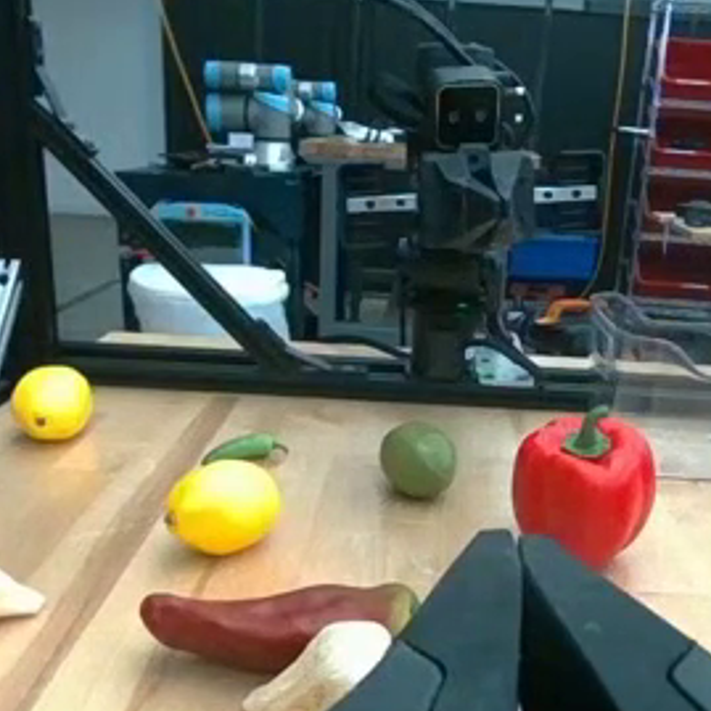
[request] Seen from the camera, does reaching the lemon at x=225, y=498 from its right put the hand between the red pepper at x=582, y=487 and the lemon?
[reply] yes
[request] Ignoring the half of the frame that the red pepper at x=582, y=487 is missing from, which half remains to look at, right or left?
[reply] right
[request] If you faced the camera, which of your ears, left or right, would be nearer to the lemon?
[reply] right
